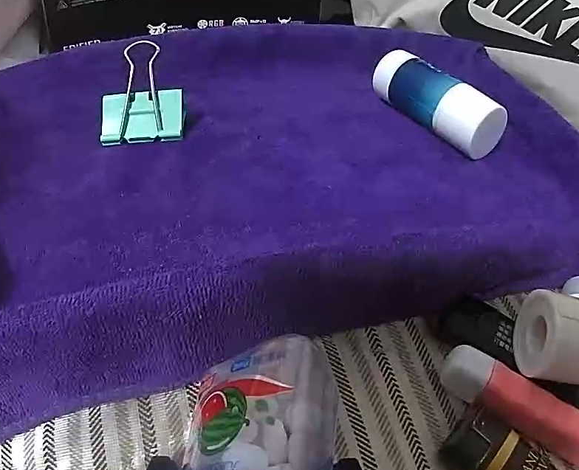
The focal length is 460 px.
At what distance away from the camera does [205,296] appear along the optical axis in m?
0.115

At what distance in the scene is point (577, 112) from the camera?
0.960ft

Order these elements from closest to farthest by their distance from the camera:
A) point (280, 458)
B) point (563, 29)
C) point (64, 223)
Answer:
point (280, 458) → point (64, 223) → point (563, 29)

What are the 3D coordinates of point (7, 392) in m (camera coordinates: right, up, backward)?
(-0.082, -0.041, -0.107)

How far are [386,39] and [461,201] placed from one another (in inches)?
5.98

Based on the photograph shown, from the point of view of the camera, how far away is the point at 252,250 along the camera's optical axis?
16.9cm

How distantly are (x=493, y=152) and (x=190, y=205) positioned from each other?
17.8 cm

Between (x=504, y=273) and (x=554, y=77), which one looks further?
(x=554, y=77)

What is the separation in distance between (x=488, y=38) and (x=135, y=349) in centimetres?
32.2

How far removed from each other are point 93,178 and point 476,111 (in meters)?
0.194

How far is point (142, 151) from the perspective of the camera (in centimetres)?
21.2

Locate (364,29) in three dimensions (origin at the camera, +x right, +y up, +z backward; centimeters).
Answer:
(5.3, 14.6, -29.2)

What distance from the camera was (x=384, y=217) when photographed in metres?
0.191

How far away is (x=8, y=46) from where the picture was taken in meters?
0.266

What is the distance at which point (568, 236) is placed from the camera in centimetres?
15.1

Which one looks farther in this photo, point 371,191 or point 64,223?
point 371,191

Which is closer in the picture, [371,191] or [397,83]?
[371,191]

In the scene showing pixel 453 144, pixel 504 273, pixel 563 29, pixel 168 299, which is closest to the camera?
pixel 168 299

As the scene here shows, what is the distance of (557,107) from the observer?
0.991ft

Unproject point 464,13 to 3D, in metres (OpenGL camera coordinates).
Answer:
(0.131, 0.175, -0.298)

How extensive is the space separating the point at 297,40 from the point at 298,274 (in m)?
0.212

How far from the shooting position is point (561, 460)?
0.122m

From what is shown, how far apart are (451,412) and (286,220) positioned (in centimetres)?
9.6
